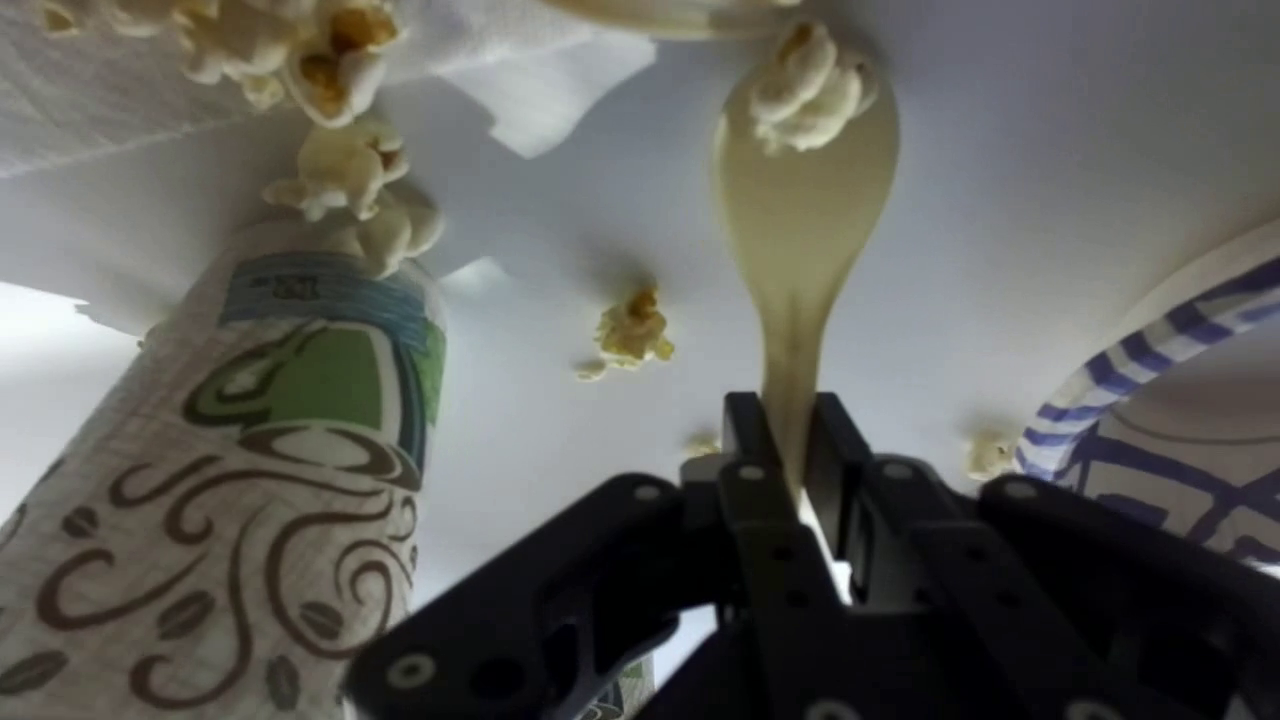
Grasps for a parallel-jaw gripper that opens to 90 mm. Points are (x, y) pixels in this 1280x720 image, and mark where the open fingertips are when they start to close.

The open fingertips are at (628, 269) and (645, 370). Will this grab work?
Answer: Yes

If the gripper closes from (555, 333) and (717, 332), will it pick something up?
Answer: No

